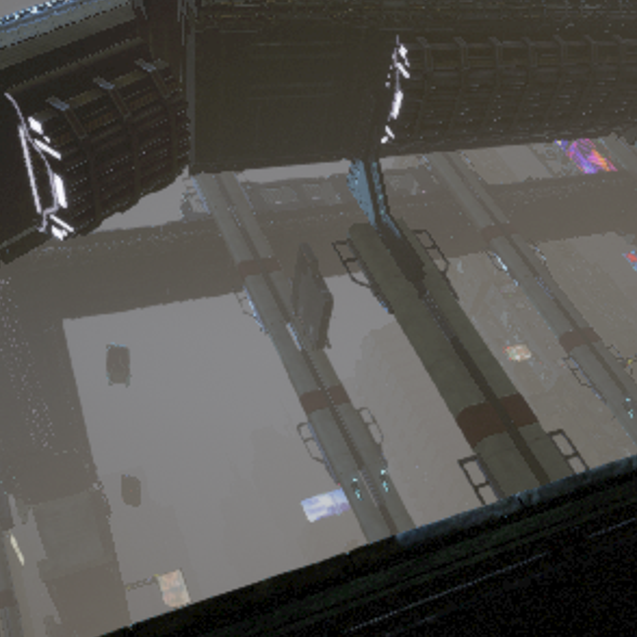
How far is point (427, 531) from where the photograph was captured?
161 inches

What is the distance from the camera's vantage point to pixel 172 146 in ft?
64.8

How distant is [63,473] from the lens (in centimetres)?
5165

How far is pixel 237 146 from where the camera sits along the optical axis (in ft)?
74.9

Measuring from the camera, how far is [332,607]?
4.58m

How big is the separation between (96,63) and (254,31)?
451 cm

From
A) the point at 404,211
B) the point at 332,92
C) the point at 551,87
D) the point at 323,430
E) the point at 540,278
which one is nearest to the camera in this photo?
the point at 332,92

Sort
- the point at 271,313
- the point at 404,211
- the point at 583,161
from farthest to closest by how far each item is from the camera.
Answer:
1. the point at 583,161
2. the point at 404,211
3. the point at 271,313

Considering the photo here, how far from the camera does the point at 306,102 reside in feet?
74.4

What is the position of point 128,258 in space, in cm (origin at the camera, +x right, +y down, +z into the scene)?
(-1015, -284, 4014)

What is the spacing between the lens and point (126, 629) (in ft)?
11.4

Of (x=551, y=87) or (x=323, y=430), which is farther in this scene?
(x=323, y=430)

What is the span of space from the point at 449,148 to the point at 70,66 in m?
14.2

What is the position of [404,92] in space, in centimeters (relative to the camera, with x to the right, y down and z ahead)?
(273, -662, 2236)

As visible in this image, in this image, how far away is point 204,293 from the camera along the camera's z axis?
44.1m

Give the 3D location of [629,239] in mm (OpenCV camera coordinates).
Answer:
(28741, -6866, 63448)

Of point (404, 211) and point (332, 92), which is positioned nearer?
point (332, 92)

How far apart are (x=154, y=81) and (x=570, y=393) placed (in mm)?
65061

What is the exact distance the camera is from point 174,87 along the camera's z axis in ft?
63.1

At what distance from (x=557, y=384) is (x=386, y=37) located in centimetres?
6123

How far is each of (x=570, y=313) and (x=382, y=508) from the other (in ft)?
58.4

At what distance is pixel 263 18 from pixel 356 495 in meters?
17.7
